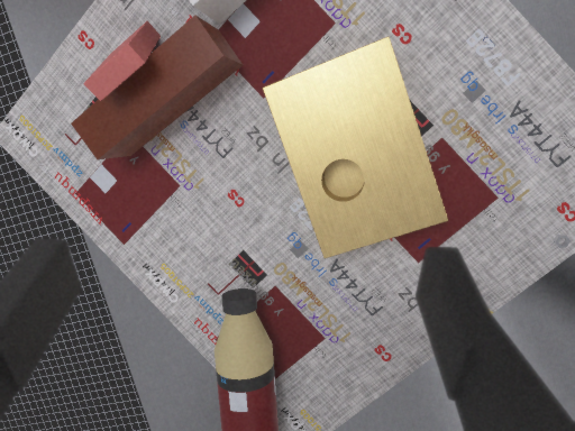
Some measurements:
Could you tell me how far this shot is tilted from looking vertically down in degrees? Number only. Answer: 15
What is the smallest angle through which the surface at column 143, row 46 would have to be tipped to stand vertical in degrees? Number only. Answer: 0
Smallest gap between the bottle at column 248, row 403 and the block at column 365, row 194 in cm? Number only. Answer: 6.9
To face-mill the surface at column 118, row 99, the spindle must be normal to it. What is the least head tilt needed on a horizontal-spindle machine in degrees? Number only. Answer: 90
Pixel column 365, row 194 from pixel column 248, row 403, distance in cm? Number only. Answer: 20.2
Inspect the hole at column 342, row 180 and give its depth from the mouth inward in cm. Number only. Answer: 2.4
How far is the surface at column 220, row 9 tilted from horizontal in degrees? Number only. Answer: 90
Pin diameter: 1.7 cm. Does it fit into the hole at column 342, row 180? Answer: Yes
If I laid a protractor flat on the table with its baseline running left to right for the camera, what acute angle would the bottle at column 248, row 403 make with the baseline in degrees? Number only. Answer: 87
